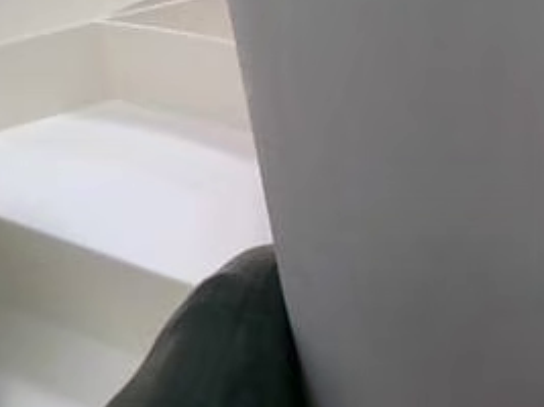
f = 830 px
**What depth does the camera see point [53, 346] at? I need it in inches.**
Approx. 7.4 in

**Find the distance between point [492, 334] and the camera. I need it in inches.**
Approx. 2.6 in

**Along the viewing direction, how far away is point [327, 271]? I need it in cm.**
Approx. 7.0 cm

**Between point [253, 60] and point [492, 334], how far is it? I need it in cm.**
Approx. 2.9 cm

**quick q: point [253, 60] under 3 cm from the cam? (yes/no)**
No

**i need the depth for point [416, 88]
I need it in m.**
Approx. 0.059 m

